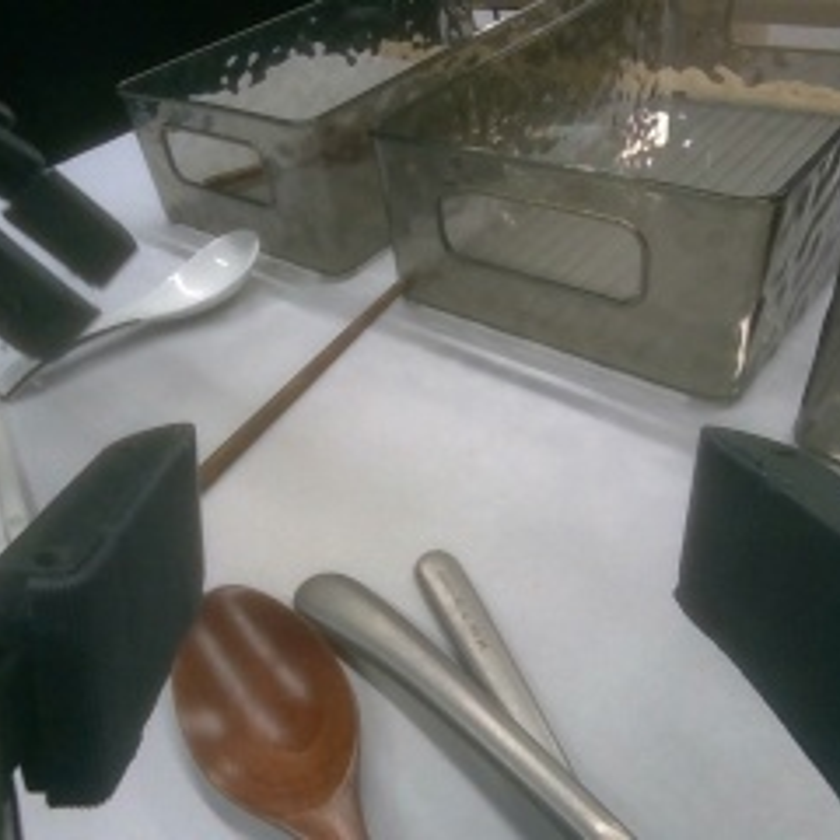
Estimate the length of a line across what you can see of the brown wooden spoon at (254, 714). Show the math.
True size ~ 4.3 cm
Edges: (177, 719), (355, 708)
Apparent size = sqrt((355 - 177)**2 + (719 - 708)**2) = 178 px
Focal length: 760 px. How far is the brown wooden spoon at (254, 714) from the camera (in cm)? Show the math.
Distance from the camera = focal length * true size / apparent size = 760 * 4.3 / 178 = 18.4 cm
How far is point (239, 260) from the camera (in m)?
0.356
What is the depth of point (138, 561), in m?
0.075
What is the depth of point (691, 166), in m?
0.388
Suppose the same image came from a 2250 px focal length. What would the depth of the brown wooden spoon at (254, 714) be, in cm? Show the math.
Distance from the camera = focal length * true size / apparent size = 2250 * 4.3 / 178 = 54.4 cm
